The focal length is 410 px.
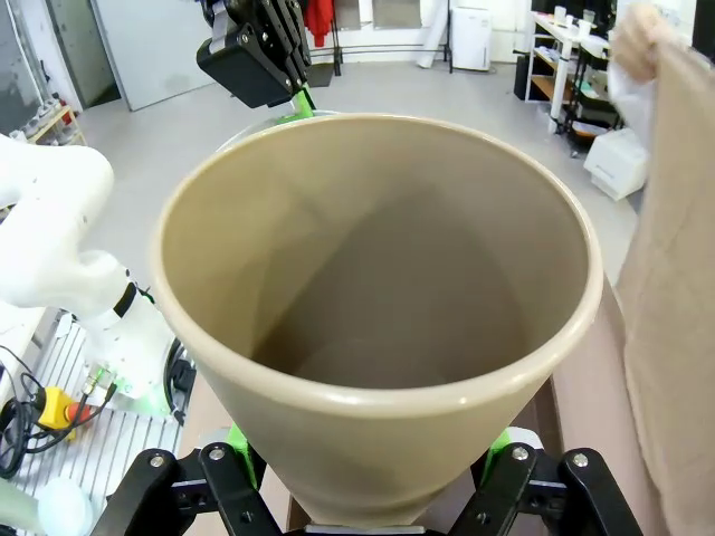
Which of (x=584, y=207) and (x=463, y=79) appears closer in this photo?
(x=584, y=207)

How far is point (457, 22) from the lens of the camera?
9.445ft

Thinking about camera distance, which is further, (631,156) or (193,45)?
(193,45)

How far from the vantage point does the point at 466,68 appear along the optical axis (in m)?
3.23

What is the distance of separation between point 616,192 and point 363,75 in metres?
2.34

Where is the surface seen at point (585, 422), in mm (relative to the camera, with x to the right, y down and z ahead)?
(262, 170, 405)

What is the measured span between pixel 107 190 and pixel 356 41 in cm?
351.8

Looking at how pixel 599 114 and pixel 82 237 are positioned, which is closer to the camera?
pixel 82 237

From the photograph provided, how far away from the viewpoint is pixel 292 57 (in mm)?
231

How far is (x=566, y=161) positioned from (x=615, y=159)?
17.36 inches

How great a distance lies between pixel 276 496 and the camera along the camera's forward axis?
0.38 m

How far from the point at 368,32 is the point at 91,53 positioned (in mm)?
3414

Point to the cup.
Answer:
(374, 303)

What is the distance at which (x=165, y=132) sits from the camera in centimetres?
291.8

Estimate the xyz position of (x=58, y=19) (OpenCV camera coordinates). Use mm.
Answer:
(-3418, -2904, 2908)

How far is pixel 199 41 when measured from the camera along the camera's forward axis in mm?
3139

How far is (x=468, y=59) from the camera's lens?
10.263 ft

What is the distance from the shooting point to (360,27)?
10.527 feet
